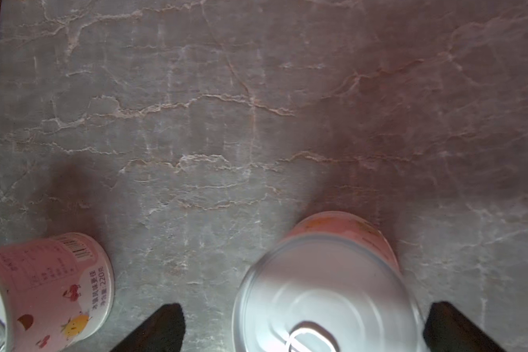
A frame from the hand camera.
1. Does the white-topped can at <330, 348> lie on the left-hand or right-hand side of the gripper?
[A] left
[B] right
[B] right
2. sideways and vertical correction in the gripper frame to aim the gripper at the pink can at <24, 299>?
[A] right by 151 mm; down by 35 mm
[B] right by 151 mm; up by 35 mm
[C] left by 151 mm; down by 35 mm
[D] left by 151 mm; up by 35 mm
[C] left by 151 mm; down by 35 mm
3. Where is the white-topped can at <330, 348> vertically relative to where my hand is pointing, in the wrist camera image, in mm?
Down by 16 mm.
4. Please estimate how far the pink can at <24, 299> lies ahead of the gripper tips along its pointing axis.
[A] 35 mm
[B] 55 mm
[A] 35 mm
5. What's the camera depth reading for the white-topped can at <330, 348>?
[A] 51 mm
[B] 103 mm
[B] 103 mm
